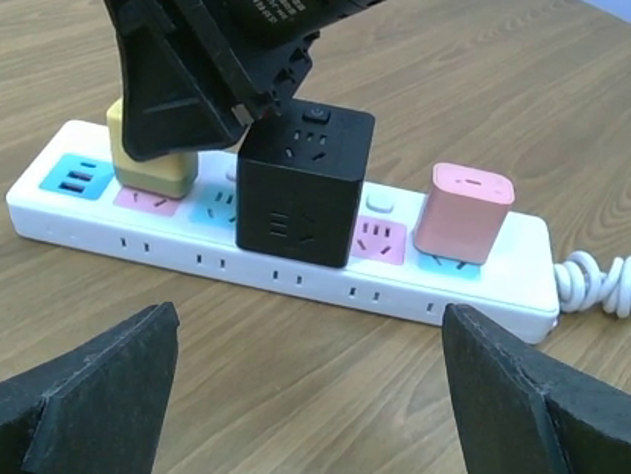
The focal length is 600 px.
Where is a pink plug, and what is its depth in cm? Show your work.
Pixel: (470, 201)
Endpoints: (452, 258), (477, 170)
Apparent size = √((477 − 452)² + (258 − 170)²) = 91 px
Actual size ≈ 4.8 cm
Distance from the camera = focal length × actual size ÷ apparent size = 600 × 4.8 ÷ 91 = 31.6 cm
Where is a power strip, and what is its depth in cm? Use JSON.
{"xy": [70, 201], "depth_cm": 31.7}
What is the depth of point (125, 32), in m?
0.239
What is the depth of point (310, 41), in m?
0.273
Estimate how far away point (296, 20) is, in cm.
22.2
